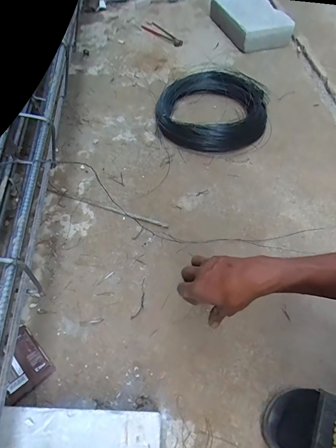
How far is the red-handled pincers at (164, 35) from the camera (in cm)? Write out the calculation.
Opposite edges: (141, 25), (181, 46)
True size ≈ 17.1 cm
Apparent size = √((181 − 141)² + (46 − 25)²) = 45 px
Focal length ≈ 300 px
Distance from the camera = focal length × true size ÷ apparent size = 300 × 17.1 ÷ 45 = 114.0 cm
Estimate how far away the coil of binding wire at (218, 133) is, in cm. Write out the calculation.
Opposite edges: (154, 111), (266, 111)
True size ≈ 31.9 cm
Apparent size = 266 − 154 = 112 px
Distance from the camera = focal length × true size ÷ apparent size = 300 × 31.9 ÷ 112 = 85.4 cm
